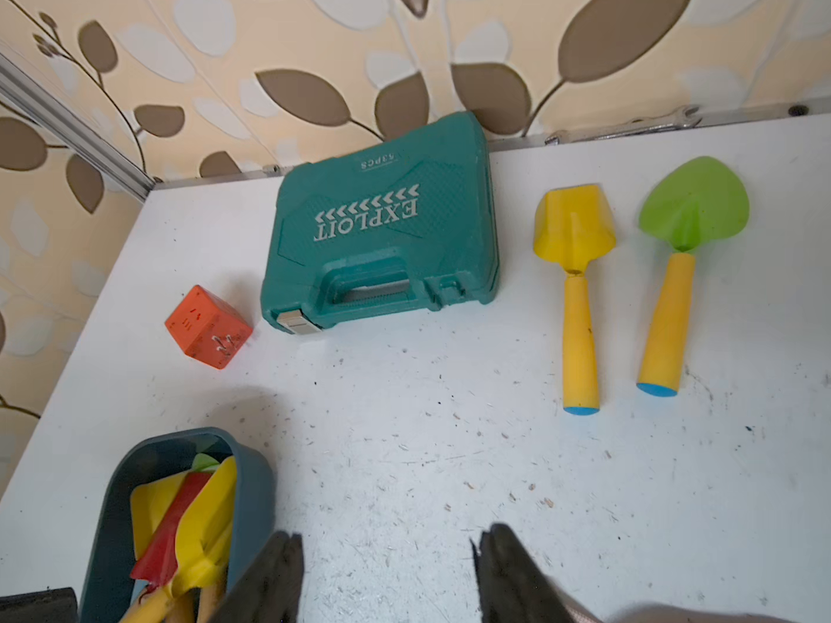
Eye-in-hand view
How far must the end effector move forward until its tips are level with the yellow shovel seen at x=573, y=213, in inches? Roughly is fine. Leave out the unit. 12
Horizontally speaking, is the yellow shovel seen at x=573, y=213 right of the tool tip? yes
